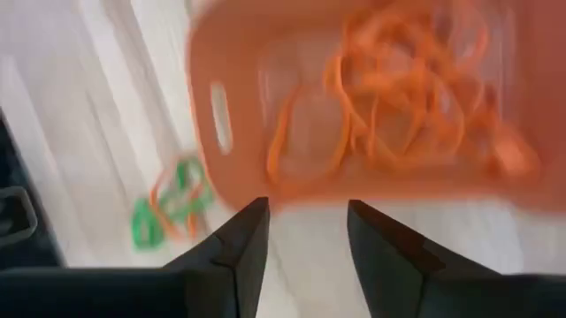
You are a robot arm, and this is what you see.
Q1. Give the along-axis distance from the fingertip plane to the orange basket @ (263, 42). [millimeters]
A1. about 83 mm

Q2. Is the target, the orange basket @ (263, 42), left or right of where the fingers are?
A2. left

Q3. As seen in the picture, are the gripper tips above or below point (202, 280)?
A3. above

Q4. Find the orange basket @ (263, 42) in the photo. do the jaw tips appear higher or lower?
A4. lower

